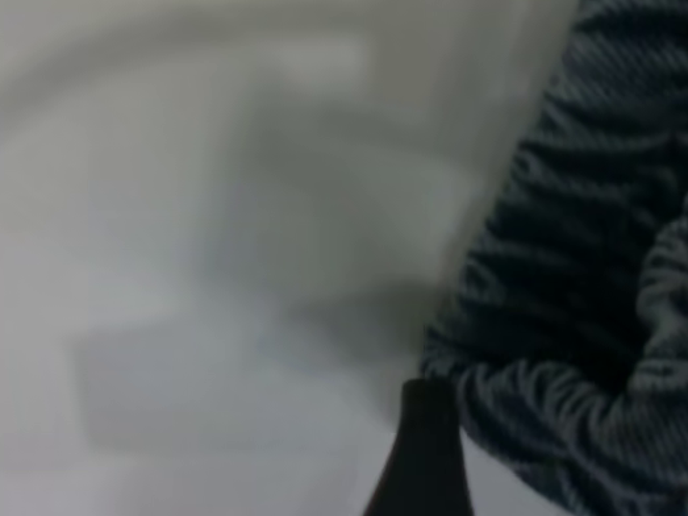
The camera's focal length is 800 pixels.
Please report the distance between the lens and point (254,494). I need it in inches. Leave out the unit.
5.0
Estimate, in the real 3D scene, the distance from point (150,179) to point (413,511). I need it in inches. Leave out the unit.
2.2
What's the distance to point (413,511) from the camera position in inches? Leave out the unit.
3.6
